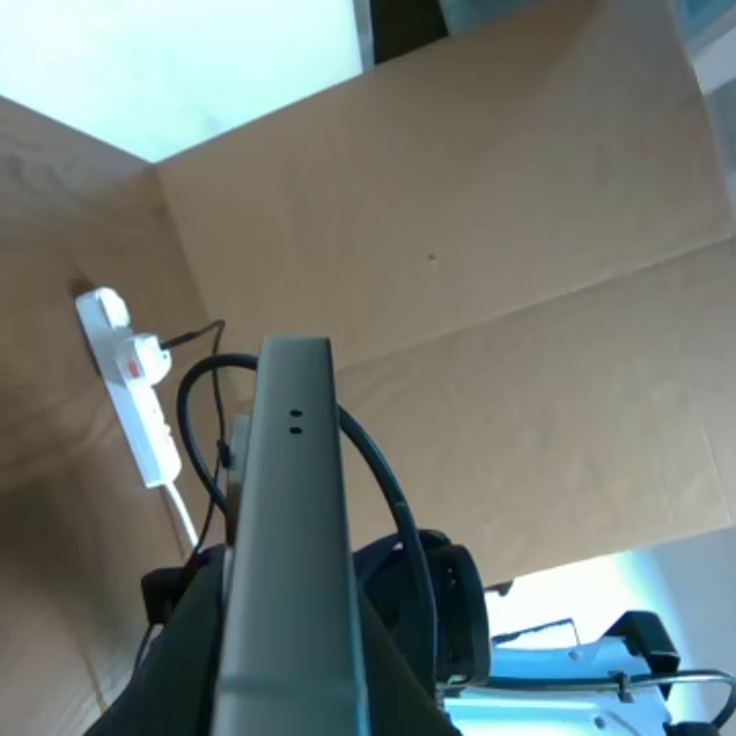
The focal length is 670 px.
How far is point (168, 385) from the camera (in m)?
0.837
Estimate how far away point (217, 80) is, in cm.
82.5
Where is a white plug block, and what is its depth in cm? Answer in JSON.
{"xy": [133, 360], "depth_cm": 64.3}
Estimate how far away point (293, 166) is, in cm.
102.9
